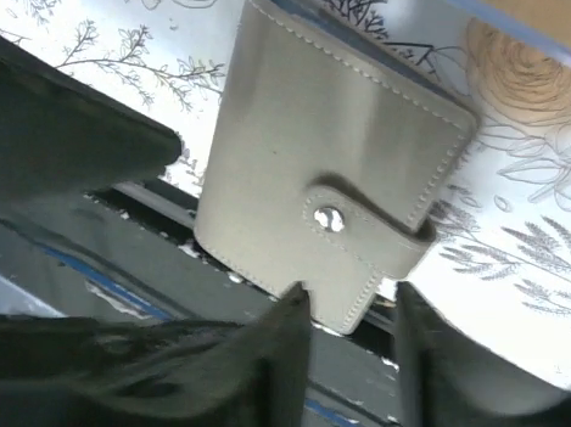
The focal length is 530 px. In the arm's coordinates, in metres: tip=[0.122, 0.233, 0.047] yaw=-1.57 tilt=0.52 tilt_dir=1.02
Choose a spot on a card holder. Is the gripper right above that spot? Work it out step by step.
Card holder: at (343, 134)
Spot straight below the gripper: (390, 240)
Offset right in the image: about -0.017 m
Offset up in the image: about 0.033 m
Image right, in the arm's axes = (cos(yaw), sin(yaw)) = (cos(-1.57), sin(-1.57)) = (0.001, -1.000)
Image up, in the arm's axes = (-sin(yaw), cos(yaw)) = (1.000, 0.001)
Move = offset right * image right + offset up * image up = -0.017 * (0.001, -1.000) + 0.033 * (1.000, 0.001) = (0.033, 0.017) m
Goal = tip + move = (0.122, 0.233) + (0.033, 0.017) = (0.155, 0.250) m
Length of the move = sqrt(0.033^2 + 0.017^2) = 0.037 m
Lined up (within 0.02 m)? 0.037 >= 0.02, so no
